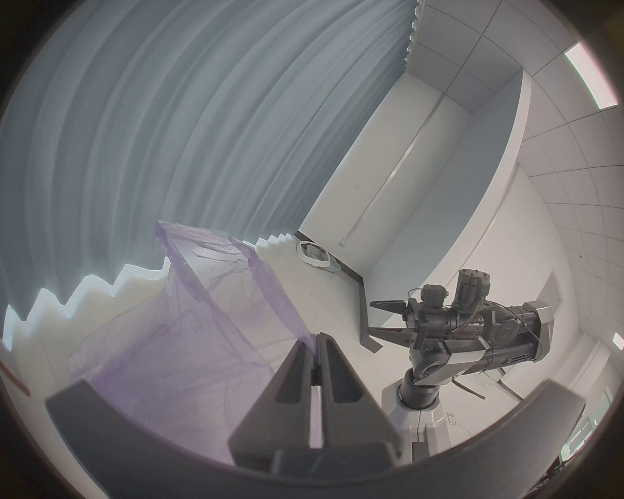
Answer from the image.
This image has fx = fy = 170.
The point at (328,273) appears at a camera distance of 1.9 m.
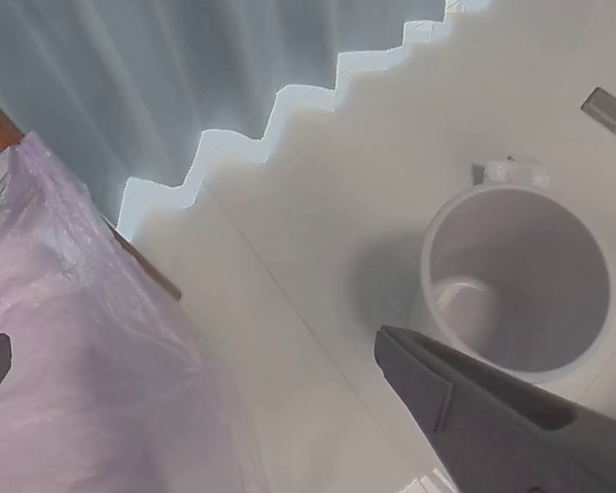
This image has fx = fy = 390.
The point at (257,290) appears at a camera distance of 0.7 m.
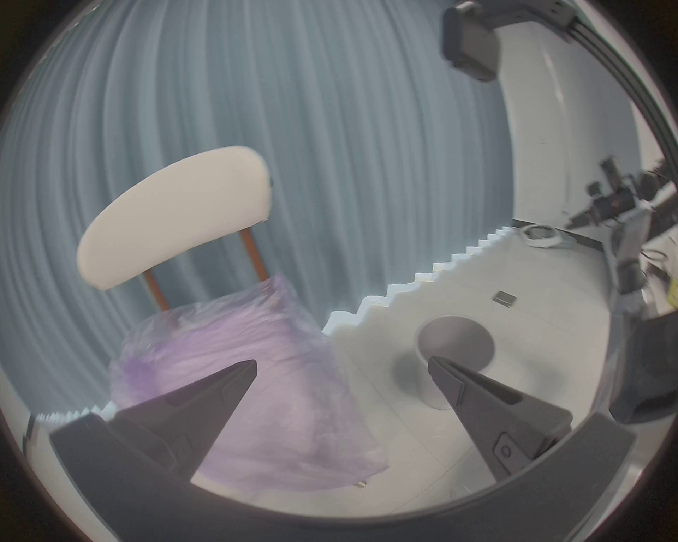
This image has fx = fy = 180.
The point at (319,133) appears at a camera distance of 0.6 m.
